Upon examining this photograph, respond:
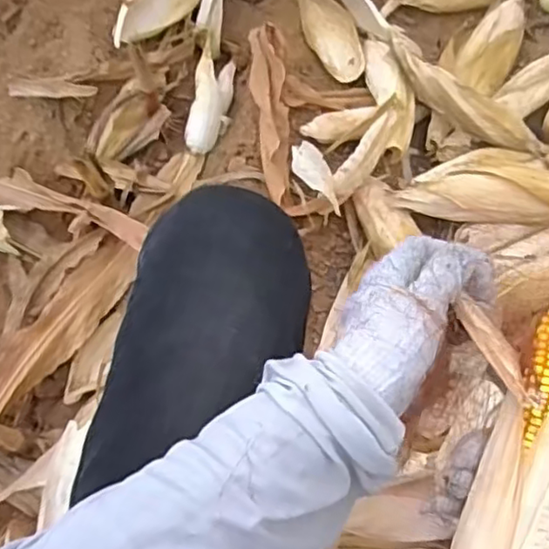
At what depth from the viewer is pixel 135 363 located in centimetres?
43.8

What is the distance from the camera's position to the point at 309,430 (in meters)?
0.376

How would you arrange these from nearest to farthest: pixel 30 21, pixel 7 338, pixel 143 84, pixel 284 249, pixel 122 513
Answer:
1. pixel 122 513
2. pixel 284 249
3. pixel 7 338
4. pixel 143 84
5. pixel 30 21

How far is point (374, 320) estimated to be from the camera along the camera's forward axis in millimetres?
401

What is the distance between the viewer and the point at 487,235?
3.040ft

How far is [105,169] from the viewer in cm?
97.4

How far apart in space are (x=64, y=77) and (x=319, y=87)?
1.278 feet

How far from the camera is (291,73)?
1.069 meters

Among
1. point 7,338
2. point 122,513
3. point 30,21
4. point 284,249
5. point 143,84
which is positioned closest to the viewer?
point 122,513

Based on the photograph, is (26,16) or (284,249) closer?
(284,249)

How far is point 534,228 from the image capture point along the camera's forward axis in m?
0.925

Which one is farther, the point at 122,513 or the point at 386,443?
the point at 386,443

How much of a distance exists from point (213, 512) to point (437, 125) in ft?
2.646

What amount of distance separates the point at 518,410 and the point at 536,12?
3.041 ft

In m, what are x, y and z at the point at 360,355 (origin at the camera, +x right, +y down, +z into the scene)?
(0.053, 0.050, 0.395)

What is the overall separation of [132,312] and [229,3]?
888 millimetres

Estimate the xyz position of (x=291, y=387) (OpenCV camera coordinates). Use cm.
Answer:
(1.1, 6.8, 38.7)

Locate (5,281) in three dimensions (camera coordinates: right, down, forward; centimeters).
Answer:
(-38.3, 1.1, 95.1)

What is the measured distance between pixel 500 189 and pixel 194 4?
62.4 cm

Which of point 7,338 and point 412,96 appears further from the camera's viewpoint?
point 412,96

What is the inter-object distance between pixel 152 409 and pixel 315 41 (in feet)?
2.705

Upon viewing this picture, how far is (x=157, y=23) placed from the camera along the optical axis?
111.0 centimetres

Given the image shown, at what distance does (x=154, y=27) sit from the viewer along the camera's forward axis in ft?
3.636
